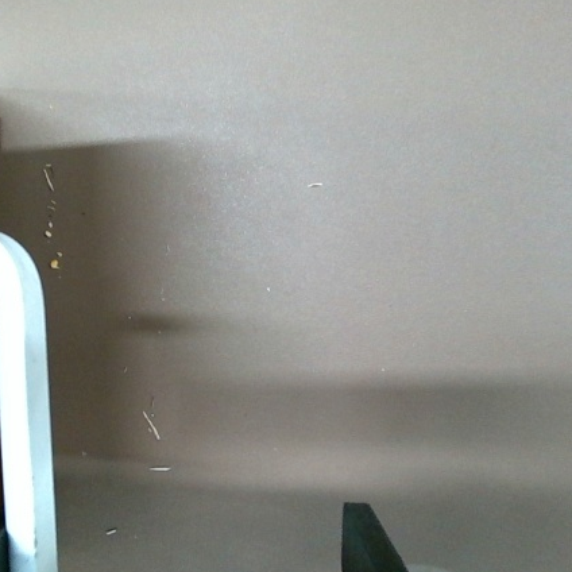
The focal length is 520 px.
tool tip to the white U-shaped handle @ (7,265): 4 inches
